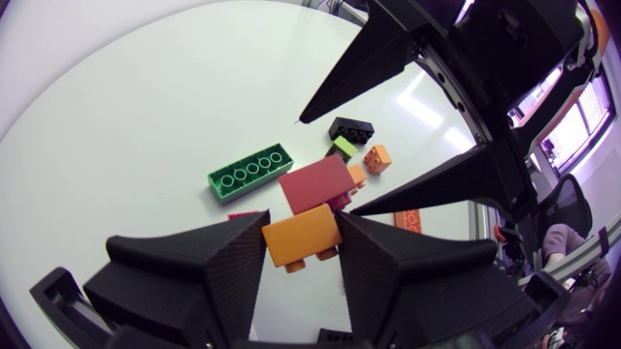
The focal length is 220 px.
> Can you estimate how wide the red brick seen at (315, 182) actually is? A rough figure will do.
0.02 metres
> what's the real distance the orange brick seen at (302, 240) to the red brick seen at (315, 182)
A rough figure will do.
0.03 metres
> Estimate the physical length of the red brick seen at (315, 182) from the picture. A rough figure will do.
0.03 metres
